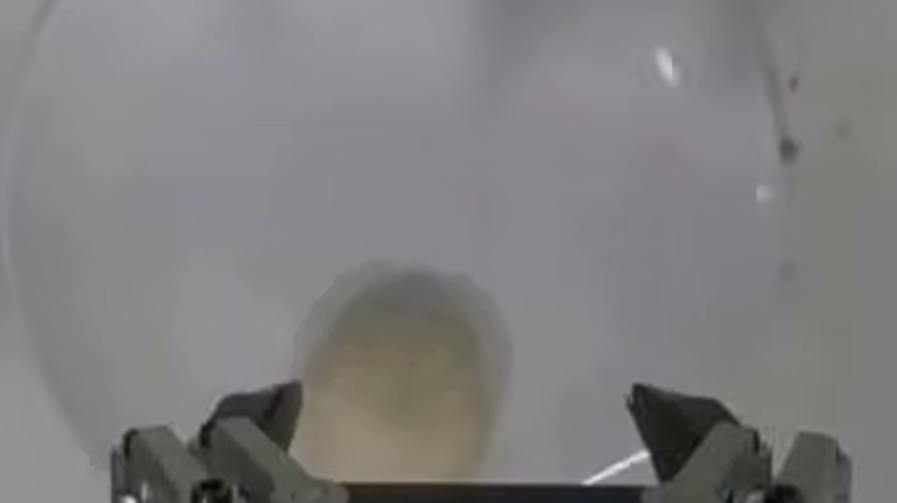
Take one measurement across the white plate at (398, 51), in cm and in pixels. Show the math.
Actual size: about 30.8 cm
Edges: (18, 114), (776, 161)
Size in pixels = sqrt((776 - 18)^2 + (161 - 114)^2) = 759 px
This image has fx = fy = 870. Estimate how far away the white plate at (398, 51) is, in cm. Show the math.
Depth = focal length * actual size / size in pixels = 870 * 30.8 / 759 = 35.3 cm
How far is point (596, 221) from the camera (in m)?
0.370
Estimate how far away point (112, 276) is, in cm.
34.8
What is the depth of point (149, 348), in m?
0.351
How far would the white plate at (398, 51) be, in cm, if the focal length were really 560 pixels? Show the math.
Depth = focal length * actual size / size in pixels = 560 * 30.8 / 759 = 22.7 cm
